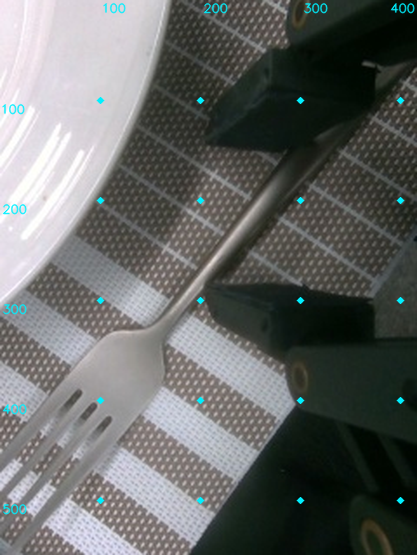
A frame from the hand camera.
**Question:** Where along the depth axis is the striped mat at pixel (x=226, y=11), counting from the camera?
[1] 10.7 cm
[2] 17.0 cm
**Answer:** [1] 10.7 cm

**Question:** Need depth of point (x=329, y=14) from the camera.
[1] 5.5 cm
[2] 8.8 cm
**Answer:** [1] 5.5 cm

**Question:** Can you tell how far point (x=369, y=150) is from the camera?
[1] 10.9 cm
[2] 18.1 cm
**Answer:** [1] 10.9 cm

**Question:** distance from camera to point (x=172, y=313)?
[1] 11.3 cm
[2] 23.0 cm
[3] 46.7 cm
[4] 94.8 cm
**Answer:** [1] 11.3 cm

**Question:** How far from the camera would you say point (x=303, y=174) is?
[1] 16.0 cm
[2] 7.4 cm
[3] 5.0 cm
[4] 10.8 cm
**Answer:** [4] 10.8 cm

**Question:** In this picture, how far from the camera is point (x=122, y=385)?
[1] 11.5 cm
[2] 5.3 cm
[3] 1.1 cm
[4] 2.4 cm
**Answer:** [1] 11.5 cm

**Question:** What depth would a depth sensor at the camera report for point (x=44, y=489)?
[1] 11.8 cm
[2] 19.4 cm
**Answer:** [1] 11.8 cm

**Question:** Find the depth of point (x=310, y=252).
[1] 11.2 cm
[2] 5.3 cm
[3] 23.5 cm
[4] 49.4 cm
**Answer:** [1] 11.2 cm

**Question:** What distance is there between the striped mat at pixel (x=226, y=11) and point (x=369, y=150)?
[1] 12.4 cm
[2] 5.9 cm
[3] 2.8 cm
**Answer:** [2] 5.9 cm

